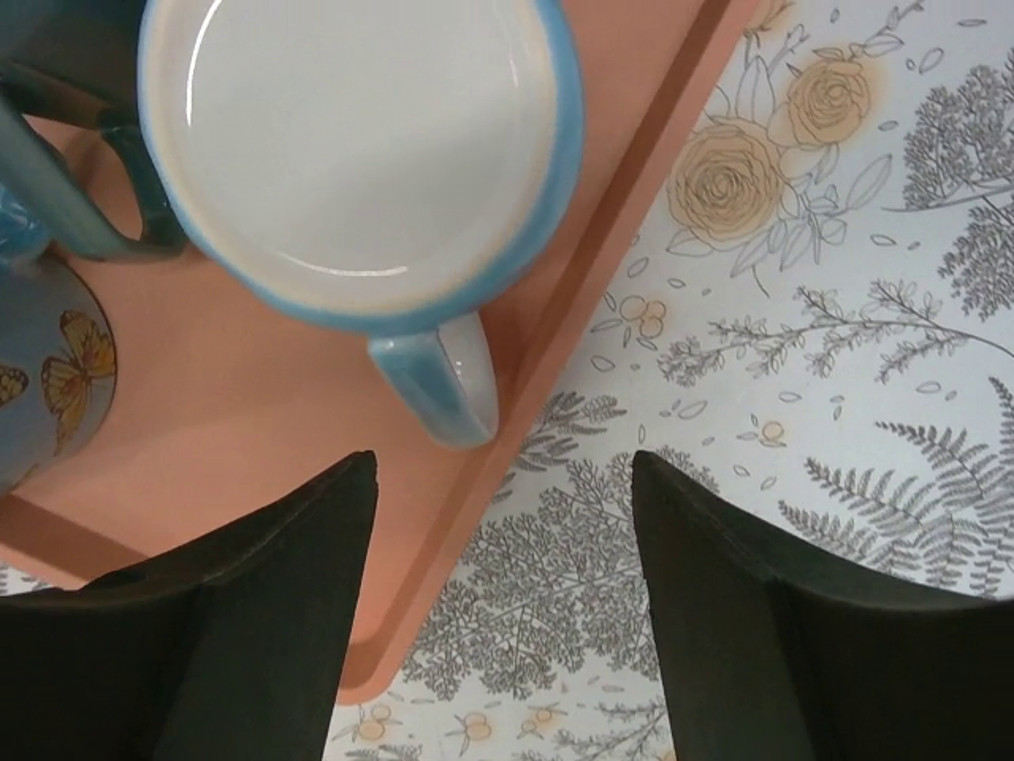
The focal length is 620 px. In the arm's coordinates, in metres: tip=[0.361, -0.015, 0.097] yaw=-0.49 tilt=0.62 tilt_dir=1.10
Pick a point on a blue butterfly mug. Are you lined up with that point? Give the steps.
Blue butterfly mug: pixel (57, 352)
Spot straight below the gripper: (506, 410)
Offset right in the picture ~ -0.133 m
Offset up in the picture ~ 0.021 m
Picture right, in the arm's axes = (cos(yaw), sin(yaw)) = (cos(-0.49), sin(-0.49)) = (0.882, -0.471)
Picture up, in the arm's axes = (-sin(yaw), cos(yaw)) = (0.471, 0.882)
Move = offset right * picture right + offset up * picture up = -0.133 * (0.882, -0.471) + 0.021 * (0.471, 0.882) = (-0.107, 0.081) m
Goal = tip + move = (0.361, -0.015) + (-0.107, 0.081) = (0.254, 0.066) m
Distance to move = sqrt((-0.107)**2 + 0.081**2) = 0.134 m
Lined up (within 0.02 m)? 0.134 >= 0.02, so no
